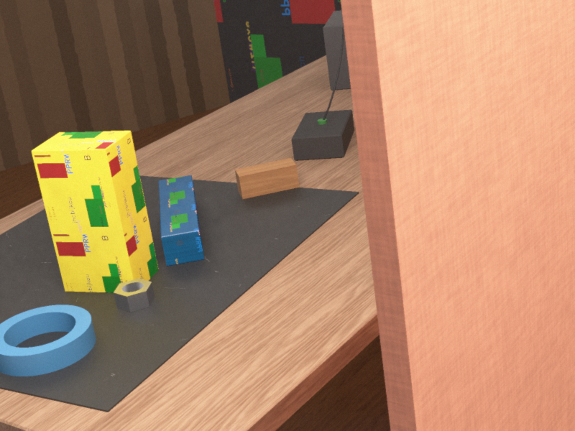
Query: Which is the closer of the two, the nut located at column 134, row 295 or the block located at column 267, row 178?
A) the block
B) the nut
Result: B)
Query: Which one is closer up, the box located at column 180, row 221 or the spot at column 193, row 40?
A) the spot at column 193, row 40
B) the box located at column 180, row 221
Result: B)
Query: Estimate depth: the spot at column 90, row 230.
A) 0.34 m
B) 1.20 m
C) 0.63 m
Result: B)
Query: Report the depth value at the spot at column 46, row 240.
A) 5.00 m
B) 9.43 m
C) 1.41 m
D) 2.65 m
Result: C)
Query: Along the camera's viewing axis, how much farther is the spot at column 94, row 271 than the spot at column 499, row 232?
A) 0.47 m
B) 0.79 m
Result: A)
Query: closer to camera: the spot at column 237, row 307 or the spot at column 32, row 160?
A) the spot at column 32, row 160
B) the spot at column 237, row 307
Result: B)
Query: I'd like to know the distance between the spot at column 237, row 307 and the nut located at column 134, row 295.
A) 0.12 m
B) 0.07 m
Result: A)
